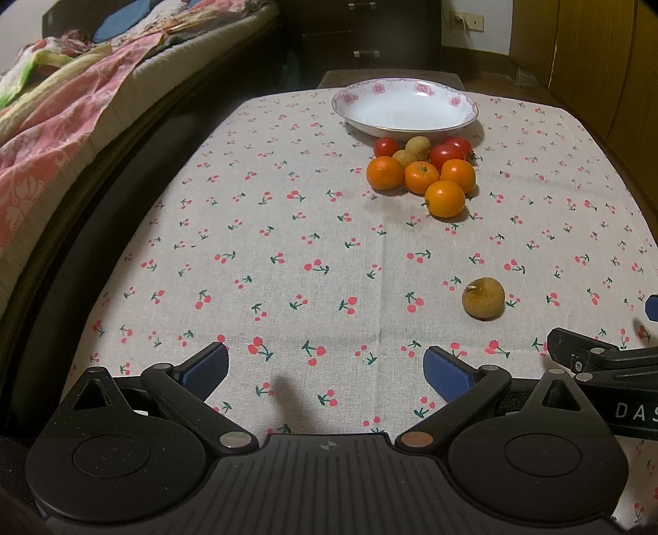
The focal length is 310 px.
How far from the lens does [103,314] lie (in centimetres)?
22.8

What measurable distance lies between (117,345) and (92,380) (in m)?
0.17

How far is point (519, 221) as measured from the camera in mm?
241

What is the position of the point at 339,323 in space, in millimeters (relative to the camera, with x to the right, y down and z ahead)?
(8, 31, 209)

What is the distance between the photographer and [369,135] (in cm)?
34.5

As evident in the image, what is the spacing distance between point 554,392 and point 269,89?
0.94 metres

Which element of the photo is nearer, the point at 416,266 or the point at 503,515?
the point at 503,515

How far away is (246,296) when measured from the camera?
229 millimetres

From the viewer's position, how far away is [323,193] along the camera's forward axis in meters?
0.29

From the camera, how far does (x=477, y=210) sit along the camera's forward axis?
10.00 inches

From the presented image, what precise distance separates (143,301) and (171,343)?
0.06 meters

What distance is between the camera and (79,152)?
0.21 meters

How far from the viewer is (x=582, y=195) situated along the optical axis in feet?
0.82

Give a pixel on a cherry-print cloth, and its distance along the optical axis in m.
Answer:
(288,231), 0.264 m

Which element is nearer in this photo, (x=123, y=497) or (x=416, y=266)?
(x=123, y=497)

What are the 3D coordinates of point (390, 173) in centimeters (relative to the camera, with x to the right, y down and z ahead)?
(5.6, -9.3, 26.0)

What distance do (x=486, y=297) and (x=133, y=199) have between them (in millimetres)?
366
